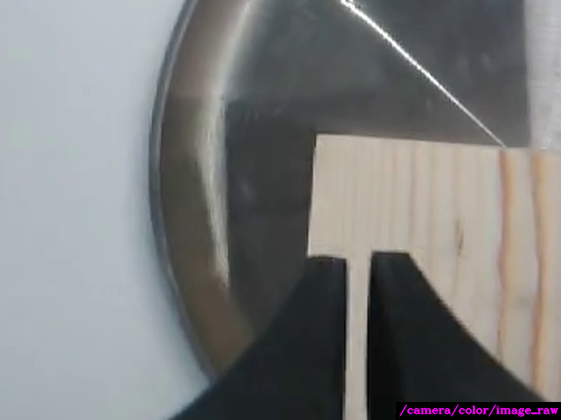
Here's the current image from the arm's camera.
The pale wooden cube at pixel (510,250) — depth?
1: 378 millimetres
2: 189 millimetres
2: 189 millimetres

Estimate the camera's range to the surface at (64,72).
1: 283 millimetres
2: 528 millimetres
1: 283 millimetres

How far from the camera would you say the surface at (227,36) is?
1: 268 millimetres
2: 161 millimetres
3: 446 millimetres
1: 268 millimetres

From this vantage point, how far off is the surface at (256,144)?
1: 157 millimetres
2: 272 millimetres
2: 272 millimetres

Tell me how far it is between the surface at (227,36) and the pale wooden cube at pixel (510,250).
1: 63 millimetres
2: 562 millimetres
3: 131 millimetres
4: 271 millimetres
3: 131 millimetres

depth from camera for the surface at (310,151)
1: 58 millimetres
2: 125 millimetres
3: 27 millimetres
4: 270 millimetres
4: 270 millimetres

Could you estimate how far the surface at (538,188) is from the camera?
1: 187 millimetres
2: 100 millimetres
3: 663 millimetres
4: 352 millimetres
1: 187 millimetres

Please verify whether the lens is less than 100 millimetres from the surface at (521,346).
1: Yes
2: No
2: No

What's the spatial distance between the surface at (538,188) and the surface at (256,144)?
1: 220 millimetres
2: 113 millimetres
2: 113 millimetres

